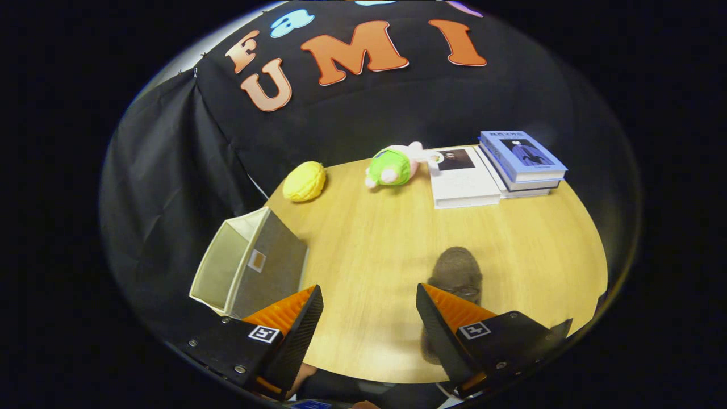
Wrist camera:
Please compute the straight-line distance between the spot at pixel (371, 350) and the light wooden tabletop seen at (368, 250). 0.235 meters
How far does the spot at pixel (519, 148) lie from the point of view of this shot? 0.328 meters
Depth of the light wooden tabletop seen at (368, 250) from the viewer? 0.390 meters
Which is the far one, the spot at pixel (473, 119) or the spot at pixel (280, 179)? the spot at pixel (280, 179)
Okay, the spot at pixel (371, 350) versus the spot at pixel (404, 167): which one's closer to the camera? the spot at pixel (371, 350)
I need the actual distance from the spot at pixel (280, 179) to the spot at pixel (404, 167), not the on-screen one. 0.853 meters
Which sits in front relative to the camera, the spot at pixel (314, 168) or the spot at pixel (230, 234)? the spot at pixel (230, 234)
